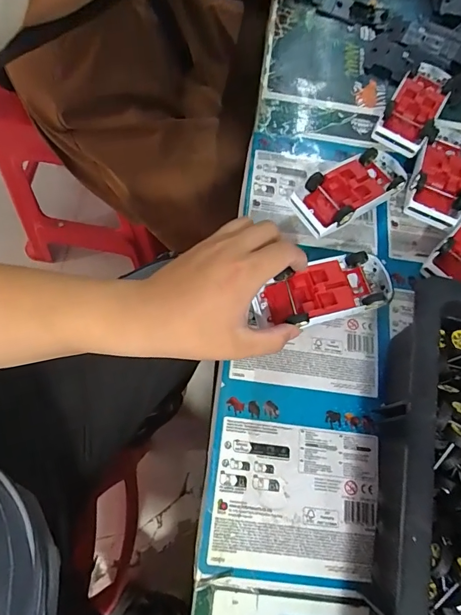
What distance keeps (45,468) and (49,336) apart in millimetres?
203

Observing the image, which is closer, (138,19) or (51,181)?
(138,19)

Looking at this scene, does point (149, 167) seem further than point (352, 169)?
Yes

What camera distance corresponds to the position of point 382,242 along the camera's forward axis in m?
0.414

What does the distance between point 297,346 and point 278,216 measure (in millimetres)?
139

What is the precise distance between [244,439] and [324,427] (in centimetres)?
7.1

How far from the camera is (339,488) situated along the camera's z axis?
329 mm

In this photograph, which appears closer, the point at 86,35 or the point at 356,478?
the point at 356,478

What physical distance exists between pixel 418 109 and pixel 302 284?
0.252 m

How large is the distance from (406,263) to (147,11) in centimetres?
52.7

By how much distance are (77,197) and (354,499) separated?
3.387 feet

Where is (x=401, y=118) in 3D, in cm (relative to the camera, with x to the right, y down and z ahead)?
(18.6, -20.5, 43.5)

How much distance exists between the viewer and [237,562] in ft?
1.003

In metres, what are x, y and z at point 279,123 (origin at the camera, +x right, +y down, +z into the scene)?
(0.056, -0.209, 0.457)

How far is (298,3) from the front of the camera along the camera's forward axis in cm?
52.5

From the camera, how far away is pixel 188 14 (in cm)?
65.8

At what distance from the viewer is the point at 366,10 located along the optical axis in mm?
526

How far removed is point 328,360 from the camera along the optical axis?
365mm

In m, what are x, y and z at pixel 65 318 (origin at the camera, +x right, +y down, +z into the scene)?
(-0.119, 0.008, 0.289)

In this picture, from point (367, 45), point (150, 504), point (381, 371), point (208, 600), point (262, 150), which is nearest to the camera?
point (208, 600)

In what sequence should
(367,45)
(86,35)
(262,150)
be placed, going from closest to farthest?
1. (262,150)
2. (367,45)
3. (86,35)

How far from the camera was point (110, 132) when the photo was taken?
616 mm

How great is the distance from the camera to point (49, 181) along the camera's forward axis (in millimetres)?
1057
